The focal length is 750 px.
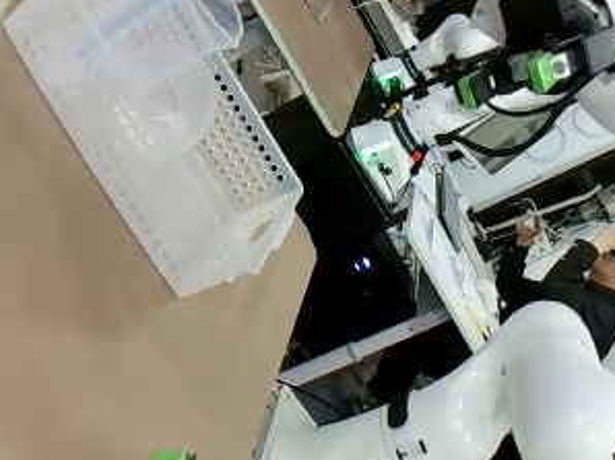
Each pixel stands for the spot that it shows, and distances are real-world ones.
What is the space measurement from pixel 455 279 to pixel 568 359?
1.265 meters

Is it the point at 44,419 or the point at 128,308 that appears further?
the point at 128,308

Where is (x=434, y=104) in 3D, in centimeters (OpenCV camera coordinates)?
(31.3, -31.7, 183.7)

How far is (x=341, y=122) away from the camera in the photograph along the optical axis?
187.8 cm

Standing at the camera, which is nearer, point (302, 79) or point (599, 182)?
point (302, 79)

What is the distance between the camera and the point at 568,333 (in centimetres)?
77.4

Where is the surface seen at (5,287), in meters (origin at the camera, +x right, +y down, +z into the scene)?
(-0.186, 0.034, 0.434)

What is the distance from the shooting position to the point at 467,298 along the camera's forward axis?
78.75 inches

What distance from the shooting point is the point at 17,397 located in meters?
0.404

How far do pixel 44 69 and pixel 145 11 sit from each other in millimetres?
90

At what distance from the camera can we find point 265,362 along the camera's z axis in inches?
26.93

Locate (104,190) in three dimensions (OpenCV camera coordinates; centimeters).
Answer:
(-16.2, -3.2, 58.2)

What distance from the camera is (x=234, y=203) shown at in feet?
2.543

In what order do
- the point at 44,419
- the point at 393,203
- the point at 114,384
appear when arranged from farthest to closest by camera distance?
1. the point at 393,203
2. the point at 114,384
3. the point at 44,419

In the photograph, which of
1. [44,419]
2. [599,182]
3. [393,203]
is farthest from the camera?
[599,182]

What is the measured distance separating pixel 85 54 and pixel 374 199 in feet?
4.625

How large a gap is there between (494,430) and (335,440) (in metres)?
0.181

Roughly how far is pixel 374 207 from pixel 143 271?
1427mm

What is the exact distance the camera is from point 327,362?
2105 millimetres

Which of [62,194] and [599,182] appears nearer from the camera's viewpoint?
[62,194]

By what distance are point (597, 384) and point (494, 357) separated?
0.510 ft

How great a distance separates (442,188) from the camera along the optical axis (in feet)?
7.494

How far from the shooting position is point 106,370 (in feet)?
1.596
